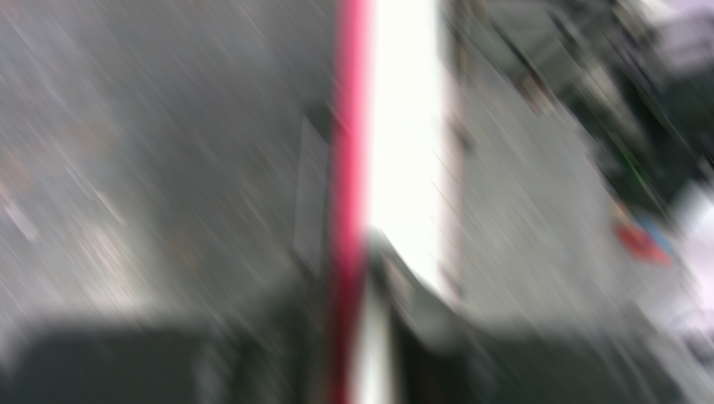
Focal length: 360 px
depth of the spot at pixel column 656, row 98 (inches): 11.9
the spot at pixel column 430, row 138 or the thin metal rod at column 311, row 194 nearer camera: spot at pixel column 430, row 138
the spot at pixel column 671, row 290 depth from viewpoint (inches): 27.7
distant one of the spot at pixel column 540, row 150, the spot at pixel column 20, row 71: spot at pixel column 540, row 150
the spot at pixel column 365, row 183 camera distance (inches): 4.8
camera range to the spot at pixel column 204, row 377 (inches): 1.2
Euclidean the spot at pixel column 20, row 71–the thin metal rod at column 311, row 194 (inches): 8.3
